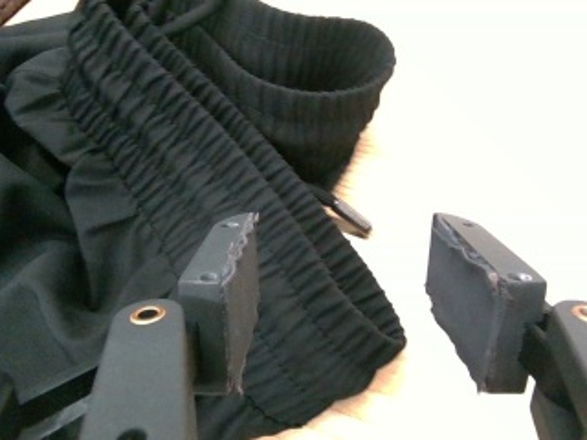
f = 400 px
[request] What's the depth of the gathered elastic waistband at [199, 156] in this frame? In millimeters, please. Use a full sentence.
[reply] The estimated depth of the gathered elastic waistband at [199, 156] from the camera is 177mm.
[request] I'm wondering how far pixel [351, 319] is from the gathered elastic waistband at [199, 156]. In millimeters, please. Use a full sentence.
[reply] The gathered elastic waistband at [199, 156] and pixel [351, 319] are 96mm apart.
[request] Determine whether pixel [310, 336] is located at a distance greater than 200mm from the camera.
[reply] No
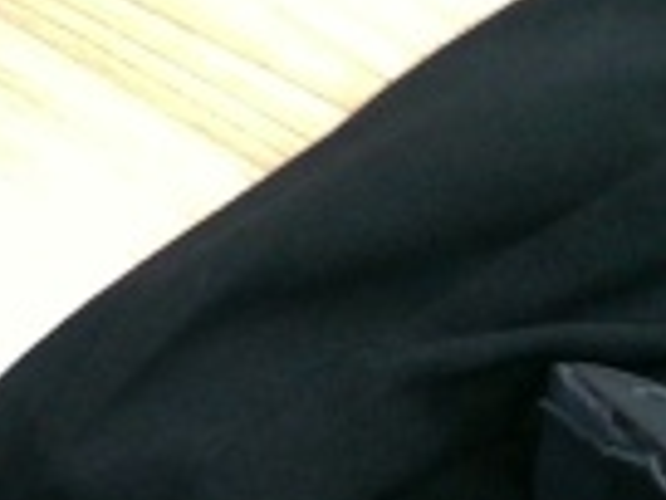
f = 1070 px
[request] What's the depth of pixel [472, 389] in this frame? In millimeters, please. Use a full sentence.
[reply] The estimated depth of pixel [472, 389] from the camera is 102mm.
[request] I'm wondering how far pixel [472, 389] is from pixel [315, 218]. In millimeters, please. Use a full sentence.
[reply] Pixel [315, 218] and pixel [472, 389] are 22mm apart.
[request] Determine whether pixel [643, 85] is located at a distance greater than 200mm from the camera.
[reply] No
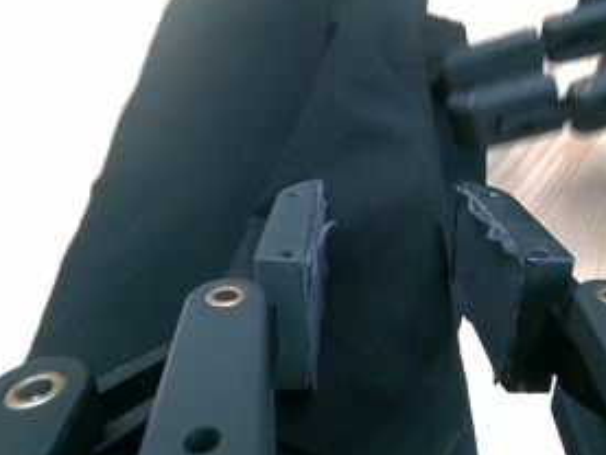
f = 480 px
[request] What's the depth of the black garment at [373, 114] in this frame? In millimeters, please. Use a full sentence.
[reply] The estimated depth of the black garment at [373, 114] from the camera is 161mm.
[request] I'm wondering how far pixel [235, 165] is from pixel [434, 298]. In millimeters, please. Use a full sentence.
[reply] Pixel [434, 298] and pixel [235, 165] are 86mm apart.
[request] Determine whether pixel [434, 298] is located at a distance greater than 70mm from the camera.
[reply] Yes
